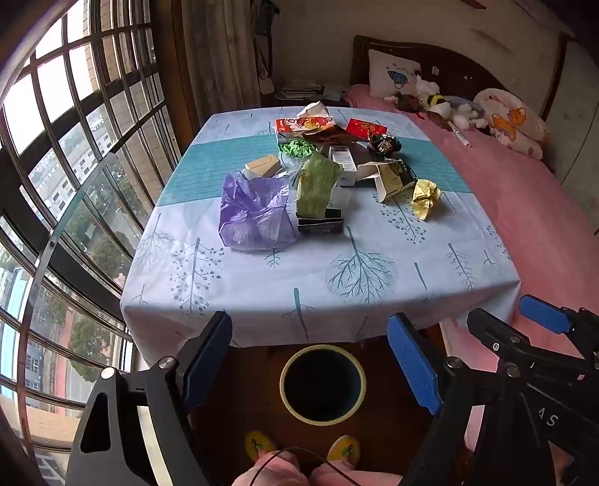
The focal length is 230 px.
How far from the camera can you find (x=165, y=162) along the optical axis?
2.609 feet

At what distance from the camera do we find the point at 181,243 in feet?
1.020

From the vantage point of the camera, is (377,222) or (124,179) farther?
(124,179)

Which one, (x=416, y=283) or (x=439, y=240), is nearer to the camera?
(x=416, y=283)

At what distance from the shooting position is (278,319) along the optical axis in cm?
26.8

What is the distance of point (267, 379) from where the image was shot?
2.484ft

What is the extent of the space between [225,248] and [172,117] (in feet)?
2.879

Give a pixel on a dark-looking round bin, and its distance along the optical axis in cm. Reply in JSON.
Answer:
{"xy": [323, 385], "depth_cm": 72.3}

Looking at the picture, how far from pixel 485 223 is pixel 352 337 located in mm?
336

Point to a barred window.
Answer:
[75,157]

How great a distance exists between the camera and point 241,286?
0.895 ft

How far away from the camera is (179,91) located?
0.652 metres

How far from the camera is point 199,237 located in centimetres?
31.7

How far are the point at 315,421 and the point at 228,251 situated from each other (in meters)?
0.496

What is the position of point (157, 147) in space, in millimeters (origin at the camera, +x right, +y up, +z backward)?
(-605, 434, -703)

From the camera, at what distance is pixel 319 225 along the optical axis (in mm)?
297

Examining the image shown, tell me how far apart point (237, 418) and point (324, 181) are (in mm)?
833

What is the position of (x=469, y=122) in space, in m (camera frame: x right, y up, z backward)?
(1.009, 0.827, -0.993)

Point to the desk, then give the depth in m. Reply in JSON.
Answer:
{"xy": [337, 277], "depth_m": 0.282}

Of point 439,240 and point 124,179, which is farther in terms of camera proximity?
point 124,179
